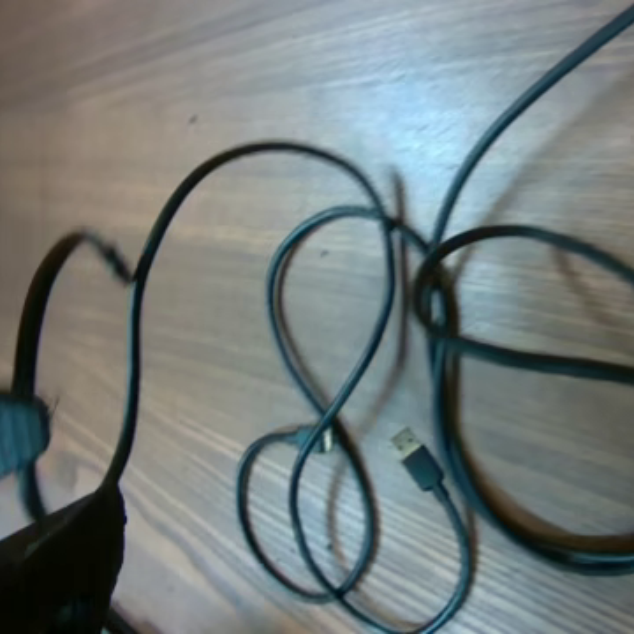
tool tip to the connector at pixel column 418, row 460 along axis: 17 cm.
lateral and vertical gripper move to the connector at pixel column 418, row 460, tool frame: Right: 1 cm; down: 12 cm.
